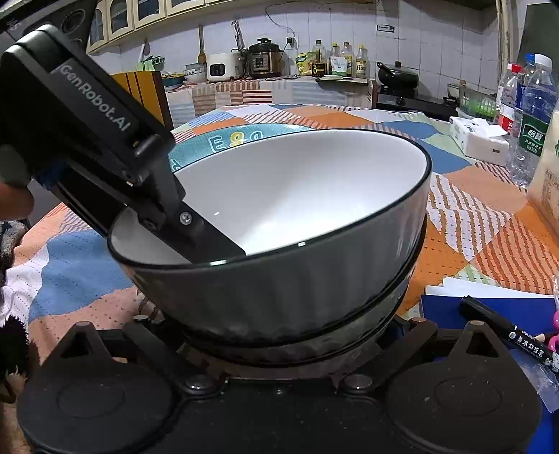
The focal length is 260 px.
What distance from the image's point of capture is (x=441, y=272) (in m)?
0.177

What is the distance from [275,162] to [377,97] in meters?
1.438

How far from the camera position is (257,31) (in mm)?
1533

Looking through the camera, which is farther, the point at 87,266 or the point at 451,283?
the point at 87,266

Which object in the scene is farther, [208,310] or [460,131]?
[460,131]

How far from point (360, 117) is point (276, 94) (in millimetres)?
961

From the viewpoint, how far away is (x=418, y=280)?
0.562 ft

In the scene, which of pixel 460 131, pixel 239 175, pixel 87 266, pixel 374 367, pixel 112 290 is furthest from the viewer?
pixel 460 131

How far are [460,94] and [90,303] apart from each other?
2.696 feet

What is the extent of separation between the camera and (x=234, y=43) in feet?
5.330

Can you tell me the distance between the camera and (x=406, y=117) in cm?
60.9

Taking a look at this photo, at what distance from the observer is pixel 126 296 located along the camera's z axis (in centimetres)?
17.4

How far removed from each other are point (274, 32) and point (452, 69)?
4.033 feet

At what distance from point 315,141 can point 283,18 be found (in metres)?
1.911

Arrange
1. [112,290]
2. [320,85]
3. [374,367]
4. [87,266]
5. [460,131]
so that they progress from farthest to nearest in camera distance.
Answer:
[320,85]
[460,131]
[87,266]
[112,290]
[374,367]

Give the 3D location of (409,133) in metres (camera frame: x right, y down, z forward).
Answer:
(0.266, -0.197, 0.482)

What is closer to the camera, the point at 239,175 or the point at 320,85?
the point at 239,175

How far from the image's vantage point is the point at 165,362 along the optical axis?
2.38 inches

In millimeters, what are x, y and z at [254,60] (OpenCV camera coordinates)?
(-157, -1085, 1489)

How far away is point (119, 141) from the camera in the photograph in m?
0.068

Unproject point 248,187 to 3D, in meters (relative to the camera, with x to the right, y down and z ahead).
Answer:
(-0.017, -0.023, 0.151)

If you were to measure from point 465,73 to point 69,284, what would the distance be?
82.18 inches

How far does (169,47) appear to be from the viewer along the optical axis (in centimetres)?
174.2
